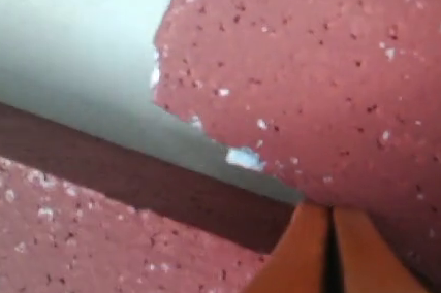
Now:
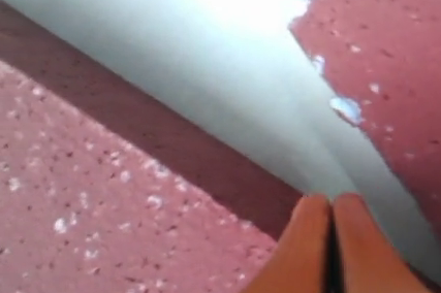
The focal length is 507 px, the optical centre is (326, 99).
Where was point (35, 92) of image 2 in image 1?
out of view
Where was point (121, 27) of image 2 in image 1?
out of view
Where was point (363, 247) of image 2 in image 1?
on the gripper
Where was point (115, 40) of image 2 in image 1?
out of view
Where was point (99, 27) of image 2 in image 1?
out of view
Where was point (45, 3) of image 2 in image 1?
out of view
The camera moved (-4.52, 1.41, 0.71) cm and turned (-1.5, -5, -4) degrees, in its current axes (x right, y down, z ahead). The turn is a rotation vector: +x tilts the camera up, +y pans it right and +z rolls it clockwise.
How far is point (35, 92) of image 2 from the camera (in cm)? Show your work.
Match in image 1: out of view, so can't triangulate
Estimated depth ≈ 16.6 cm
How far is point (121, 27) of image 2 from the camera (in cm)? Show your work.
Match in image 1: out of view, so can't triangulate
Estimated depth ≈ 19.4 cm
